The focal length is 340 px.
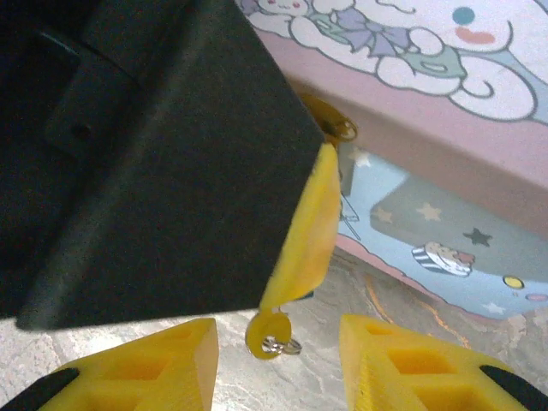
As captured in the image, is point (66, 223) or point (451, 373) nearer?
point (66, 223)

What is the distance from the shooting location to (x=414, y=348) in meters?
0.071

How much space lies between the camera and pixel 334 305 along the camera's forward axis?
16.9 centimetres

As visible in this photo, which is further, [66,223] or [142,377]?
[142,377]

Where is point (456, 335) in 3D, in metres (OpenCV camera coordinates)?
(0.087, 0.062, 0.159)

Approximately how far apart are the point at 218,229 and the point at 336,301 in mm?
133

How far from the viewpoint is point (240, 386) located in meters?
0.167

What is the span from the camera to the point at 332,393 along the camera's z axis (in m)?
0.160

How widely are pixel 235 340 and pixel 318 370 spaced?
4.5cm

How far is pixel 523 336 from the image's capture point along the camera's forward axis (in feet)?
0.508

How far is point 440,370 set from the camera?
67 mm

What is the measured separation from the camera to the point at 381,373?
6.2 centimetres

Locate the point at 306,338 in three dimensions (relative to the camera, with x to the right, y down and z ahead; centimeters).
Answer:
(1.6, 6.7, 16.8)

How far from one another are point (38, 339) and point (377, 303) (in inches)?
7.37

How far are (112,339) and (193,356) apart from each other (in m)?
0.137

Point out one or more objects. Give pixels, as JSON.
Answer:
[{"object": "pale blue cartoon tin", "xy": [446, 94]}, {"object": "gold clasp", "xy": [336, 128]}, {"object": "metal ring", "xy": [292, 347]}]

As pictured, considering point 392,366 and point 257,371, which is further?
point 257,371

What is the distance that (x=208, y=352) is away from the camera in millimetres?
84
